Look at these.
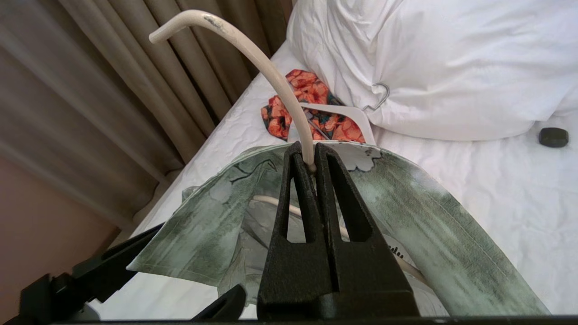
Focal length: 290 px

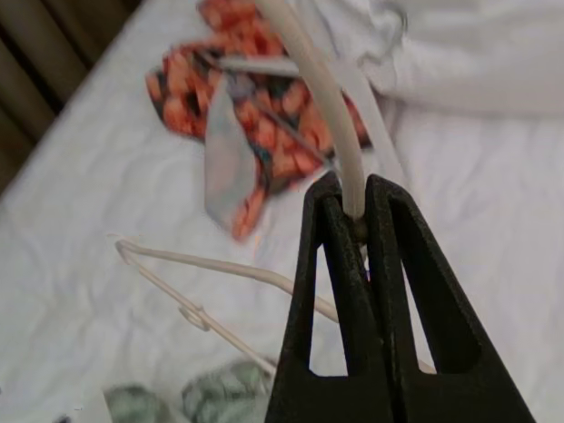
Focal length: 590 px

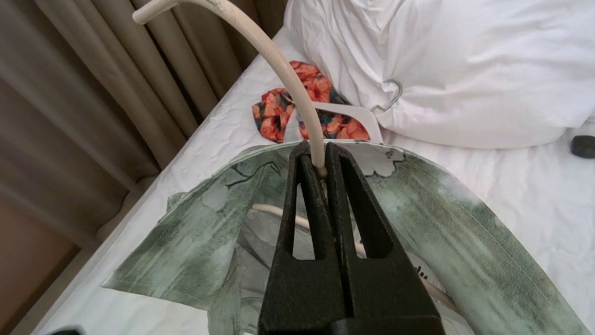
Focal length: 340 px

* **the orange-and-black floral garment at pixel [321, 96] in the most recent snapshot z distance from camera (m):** 1.00
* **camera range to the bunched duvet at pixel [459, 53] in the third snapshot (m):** 0.73
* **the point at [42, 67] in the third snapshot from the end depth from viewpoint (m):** 1.22
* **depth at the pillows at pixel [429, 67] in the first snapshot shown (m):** 0.73
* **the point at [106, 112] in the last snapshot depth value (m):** 1.59
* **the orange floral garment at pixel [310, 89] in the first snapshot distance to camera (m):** 1.03
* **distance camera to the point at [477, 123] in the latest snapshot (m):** 0.77
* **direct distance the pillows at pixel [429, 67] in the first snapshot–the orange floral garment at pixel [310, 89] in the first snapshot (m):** 0.41
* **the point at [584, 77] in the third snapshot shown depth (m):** 0.69
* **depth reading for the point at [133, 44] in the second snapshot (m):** 1.12
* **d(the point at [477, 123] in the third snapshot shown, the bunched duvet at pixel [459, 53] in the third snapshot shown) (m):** 0.16
